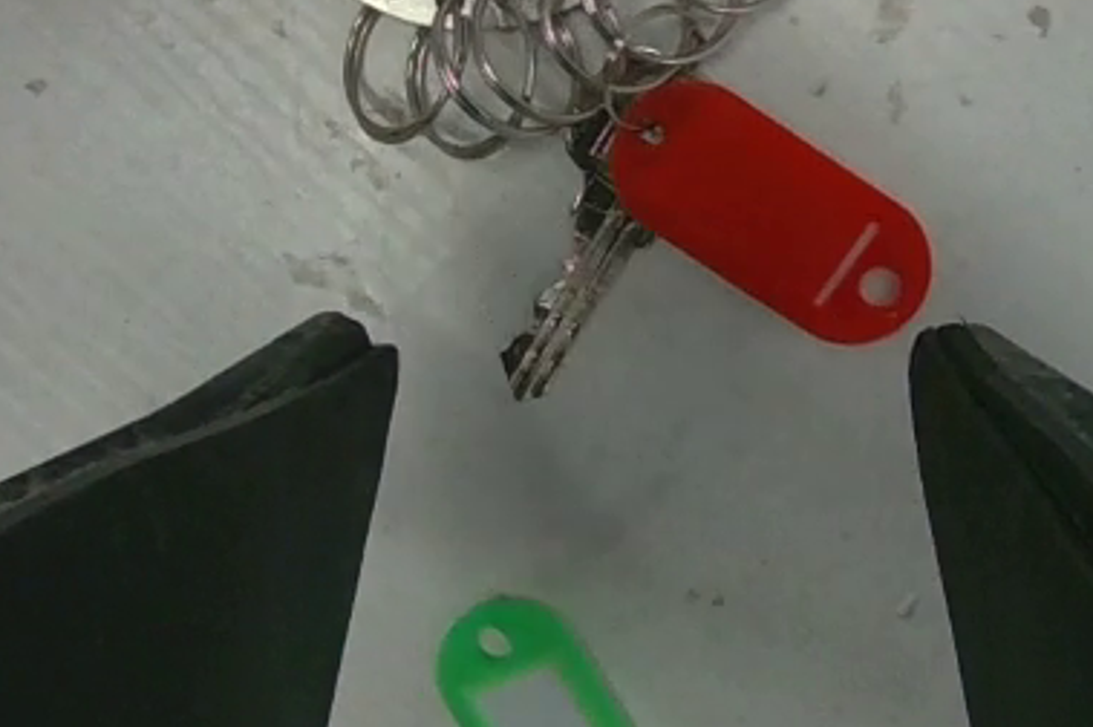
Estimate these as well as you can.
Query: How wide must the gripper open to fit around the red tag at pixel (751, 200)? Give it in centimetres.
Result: Edge to edge, the red tag at pixel (751, 200) spans 2.2 cm.
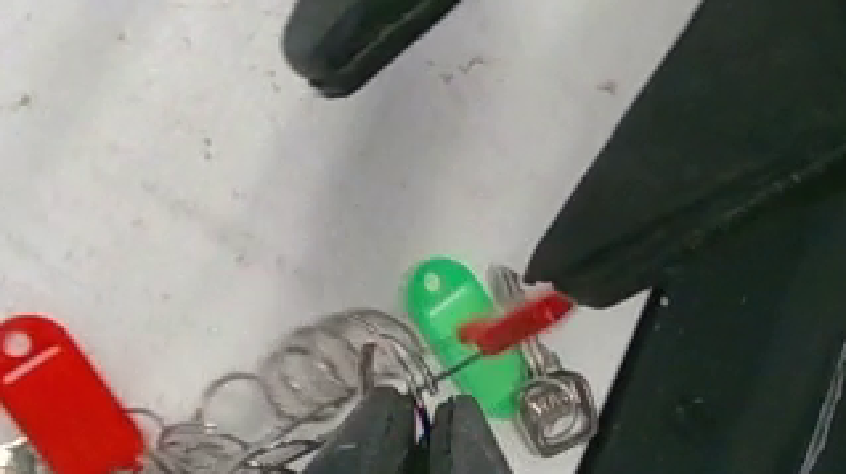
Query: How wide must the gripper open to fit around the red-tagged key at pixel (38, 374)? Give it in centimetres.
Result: Edge to edge, the red-tagged key at pixel (38, 374) spans 2.1 cm.
